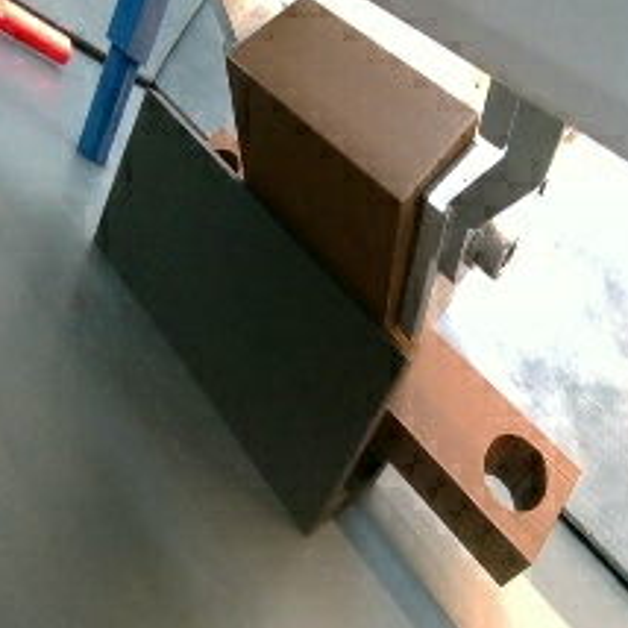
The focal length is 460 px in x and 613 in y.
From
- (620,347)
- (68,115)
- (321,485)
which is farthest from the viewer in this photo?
(620,347)

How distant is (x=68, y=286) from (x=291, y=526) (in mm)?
89

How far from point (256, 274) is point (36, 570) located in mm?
82

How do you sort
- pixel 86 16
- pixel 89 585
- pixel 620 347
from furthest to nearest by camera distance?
pixel 86 16, pixel 620 347, pixel 89 585

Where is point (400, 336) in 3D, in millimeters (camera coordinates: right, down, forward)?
(24, 5, 128)

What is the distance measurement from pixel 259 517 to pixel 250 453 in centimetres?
2.0

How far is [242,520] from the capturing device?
11.8cm

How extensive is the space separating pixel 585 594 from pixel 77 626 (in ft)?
0.82

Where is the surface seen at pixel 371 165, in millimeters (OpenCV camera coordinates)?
(13, -25, 105)

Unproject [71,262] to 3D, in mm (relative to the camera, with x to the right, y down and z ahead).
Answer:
(-82, -13, 155)

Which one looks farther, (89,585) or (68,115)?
(68,115)

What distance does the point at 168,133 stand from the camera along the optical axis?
0.519 ft

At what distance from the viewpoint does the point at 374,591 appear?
0.13 meters

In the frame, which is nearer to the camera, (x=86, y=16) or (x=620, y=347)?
(x=620, y=347)

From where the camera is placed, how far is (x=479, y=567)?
18.1cm

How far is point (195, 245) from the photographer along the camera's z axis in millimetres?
152

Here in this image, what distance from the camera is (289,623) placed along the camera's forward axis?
0.10m

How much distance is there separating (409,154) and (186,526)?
0.270ft

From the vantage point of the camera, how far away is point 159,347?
15.2cm

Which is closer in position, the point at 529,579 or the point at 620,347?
the point at 529,579

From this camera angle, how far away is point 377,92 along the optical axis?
116 mm

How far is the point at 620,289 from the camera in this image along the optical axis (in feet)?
1.28

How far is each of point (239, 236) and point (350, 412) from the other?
0.177ft
